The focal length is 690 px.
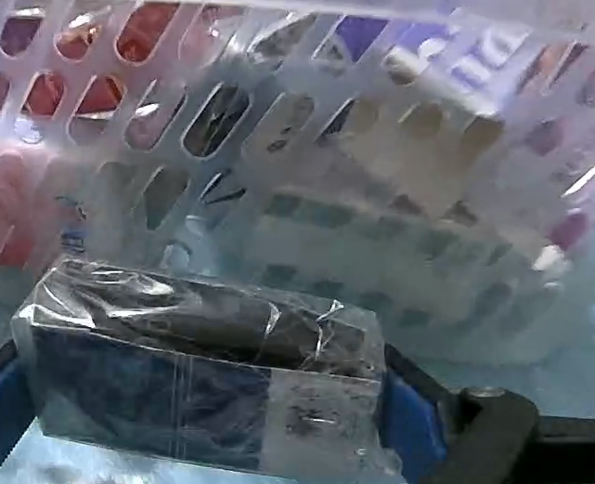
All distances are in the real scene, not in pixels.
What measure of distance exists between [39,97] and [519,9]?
0.429ft

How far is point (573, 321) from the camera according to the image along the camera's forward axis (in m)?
0.211

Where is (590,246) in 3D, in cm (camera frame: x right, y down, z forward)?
(8.8, 0.2, 19.5)

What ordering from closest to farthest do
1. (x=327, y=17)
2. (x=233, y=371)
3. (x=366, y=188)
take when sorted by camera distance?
(x=233, y=371)
(x=327, y=17)
(x=366, y=188)

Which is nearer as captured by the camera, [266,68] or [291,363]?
[291,363]

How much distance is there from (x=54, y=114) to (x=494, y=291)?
14.0cm

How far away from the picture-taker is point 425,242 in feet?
0.642

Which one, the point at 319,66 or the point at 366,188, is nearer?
the point at 319,66

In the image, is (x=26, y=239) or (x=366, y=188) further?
(x=26, y=239)

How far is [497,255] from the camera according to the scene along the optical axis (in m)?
0.196

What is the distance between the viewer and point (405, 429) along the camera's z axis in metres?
0.107

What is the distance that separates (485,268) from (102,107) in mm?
120

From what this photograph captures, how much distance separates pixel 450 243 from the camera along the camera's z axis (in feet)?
0.640

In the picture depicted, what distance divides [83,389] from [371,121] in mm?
101

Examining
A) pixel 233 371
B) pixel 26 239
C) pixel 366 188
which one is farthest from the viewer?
pixel 26 239

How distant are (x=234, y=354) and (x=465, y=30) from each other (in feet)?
0.306

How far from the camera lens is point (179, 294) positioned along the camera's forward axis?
4.84 inches

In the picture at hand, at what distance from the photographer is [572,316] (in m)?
0.209

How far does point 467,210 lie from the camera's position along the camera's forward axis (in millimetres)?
192

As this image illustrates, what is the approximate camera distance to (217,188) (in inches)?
7.75

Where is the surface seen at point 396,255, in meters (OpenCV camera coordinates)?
(0.029, 0.004, 0.199)

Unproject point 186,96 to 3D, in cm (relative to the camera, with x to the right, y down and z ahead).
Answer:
(-2.9, -3.9, 17.9)

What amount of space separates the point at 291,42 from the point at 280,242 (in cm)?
6.2
